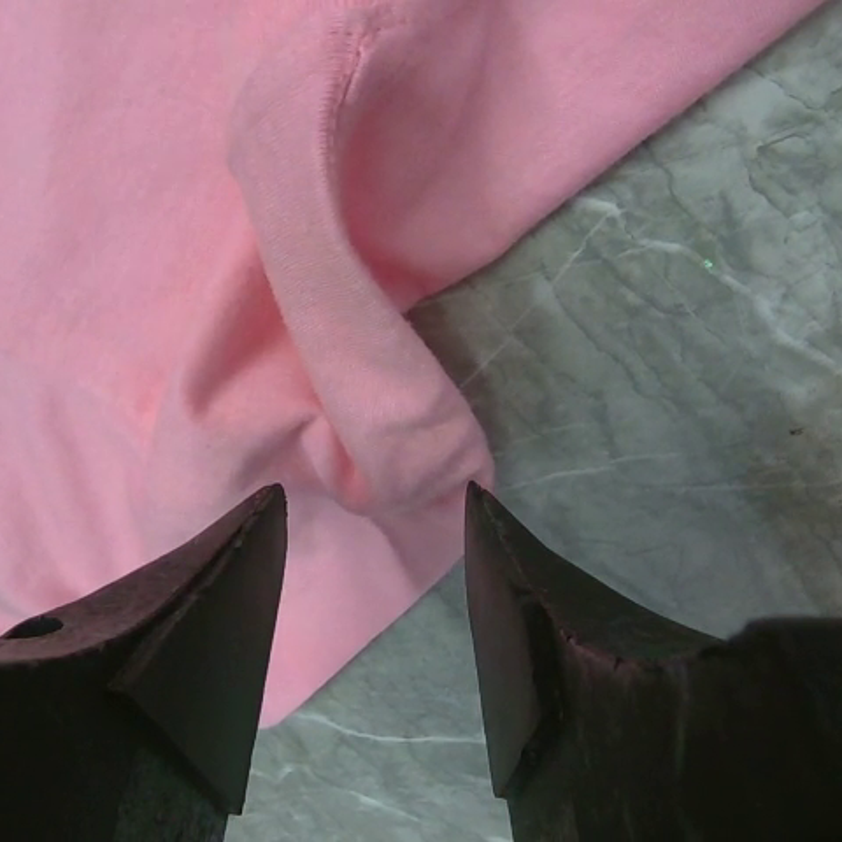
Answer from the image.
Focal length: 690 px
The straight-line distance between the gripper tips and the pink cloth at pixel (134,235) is 0.084 m.
